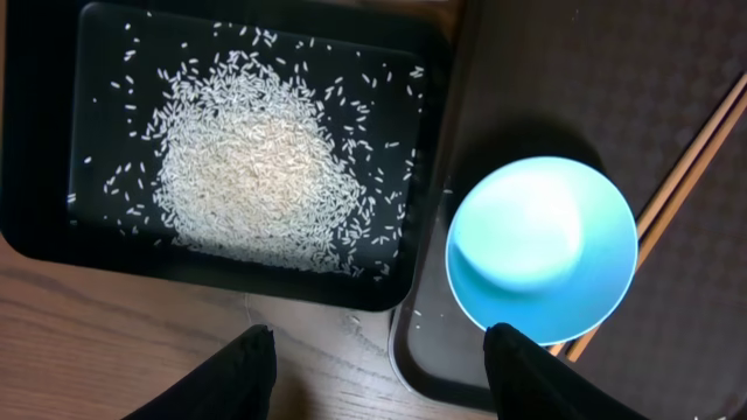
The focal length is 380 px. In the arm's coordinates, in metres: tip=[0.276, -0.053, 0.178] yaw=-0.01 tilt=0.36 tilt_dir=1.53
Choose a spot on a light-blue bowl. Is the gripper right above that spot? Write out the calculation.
Light-blue bowl: pixel (540, 238)
Spot straight below the gripper: (371, 231)
Error right in the picture: about 0.125 m
Error up in the picture: about -0.004 m
Picture right, in the arm's axes = (cos(yaw), sin(yaw)) = (cos(-0.01), sin(-0.01)) = (1.000, -0.010)
Picture up, in the arm's axes = (-sin(yaw), cos(yaw)) = (0.010, 1.000)
Move = error right * picture right + error up * picture up = 0.125 * (1.000, -0.010) + (-0.004) * (0.010, 1.000) = (0.125, -0.005) m
New position = tip + move = (0.276, -0.053) + (0.125, -0.005) = (0.401, -0.058) m
Length of the move = sqrt(0.125^2 + (-0.005)^2) = 0.125 m
Lined up (within 0.02 m)? 0.125 >= 0.02, so no
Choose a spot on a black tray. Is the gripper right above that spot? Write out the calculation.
Black tray: pixel (48, 222)
Spot straight below the gripper: (371, 231)
Error right in the picture: about -0.230 m
Error up in the picture: about 0.005 m
Picture right, in the arm's axes = (cos(yaw), sin(yaw)) = (cos(-0.01), sin(-0.01)) = (1.000, -0.010)
Picture up, in the arm's axes = (-sin(yaw), cos(yaw)) = (0.010, 1.000)
Move = error right * picture right + error up * picture up = -0.230 * (1.000, -0.010) + 0.005 * (0.010, 1.000) = (-0.230, 0.007) m
New position = tip + move = (0.276, -0.053) + (-0.230, 0.007) = (0.046, -0.046) m
Length of the move = sqrt((-0.230)^2 + 0.007^2) = 0.230 m
Lined up (within 0.02 m)? 0.230 >= 0.02, so no
